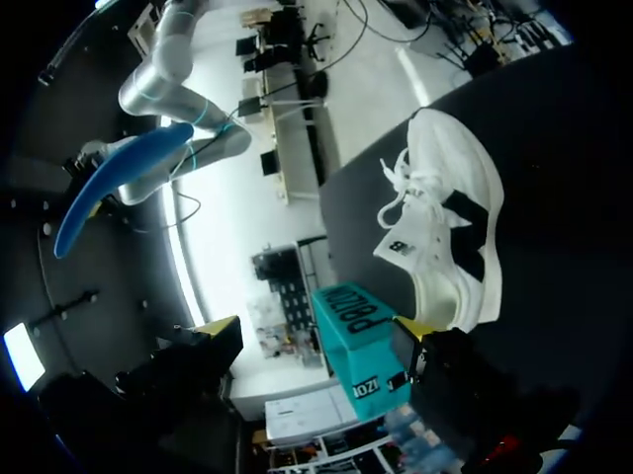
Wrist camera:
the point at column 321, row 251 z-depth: 10.9 ft.
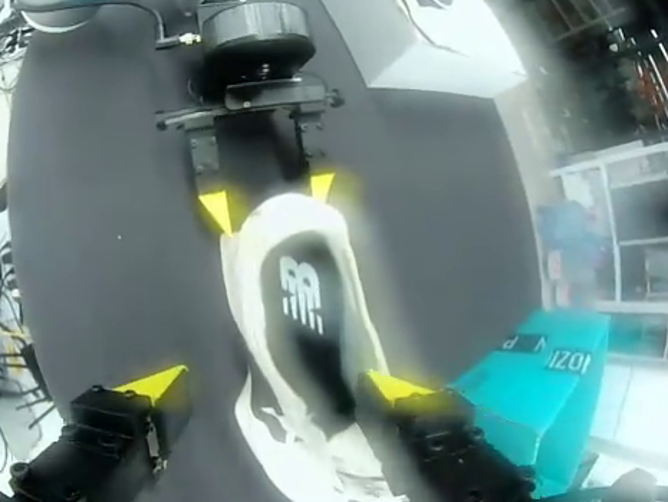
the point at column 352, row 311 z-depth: 0.7 ft.
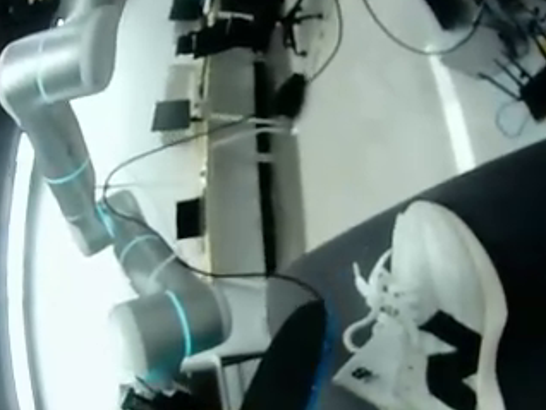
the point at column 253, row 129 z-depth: 11.5 ft.
